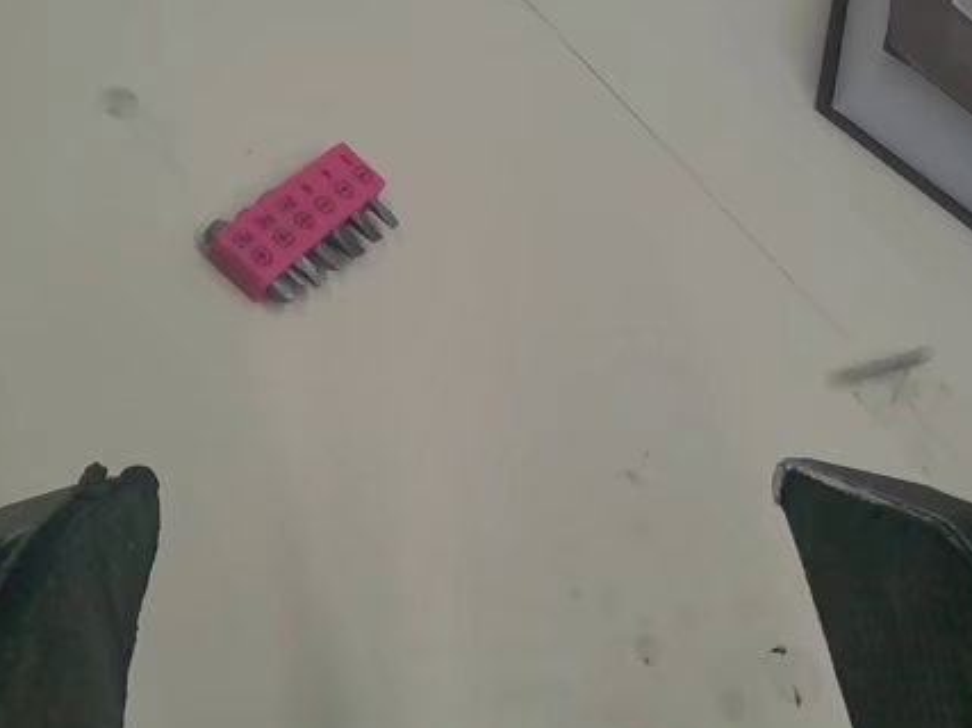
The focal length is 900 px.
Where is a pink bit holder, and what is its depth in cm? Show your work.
Pixel: (312, 224)
Edges: (276, 187), (327, 271)
Apparent size = sqrt((327 - 276)^2 + (271 - 187)^2) = 98 px
True size: about 2.2 cm
Depth = focal length * true size / apparent size = 900 * 2.2 / 98 = 20.2 cm
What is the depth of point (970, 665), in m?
0.068
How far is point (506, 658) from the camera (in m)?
0.191
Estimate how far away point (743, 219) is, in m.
0.300
